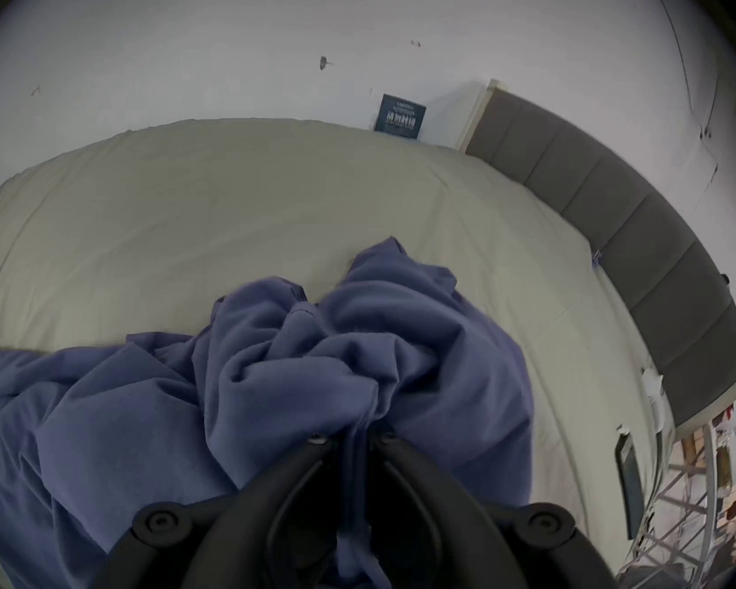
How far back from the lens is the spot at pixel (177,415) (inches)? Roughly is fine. Estimated at 4in.
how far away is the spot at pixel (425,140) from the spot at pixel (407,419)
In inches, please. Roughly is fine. My estimate is 41in.
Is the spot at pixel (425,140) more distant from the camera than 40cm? yes
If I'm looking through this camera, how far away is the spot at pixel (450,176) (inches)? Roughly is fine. Its depth is about 20in.
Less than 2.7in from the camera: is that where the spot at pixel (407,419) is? no
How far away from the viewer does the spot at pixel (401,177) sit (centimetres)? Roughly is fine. Close to 41cm.
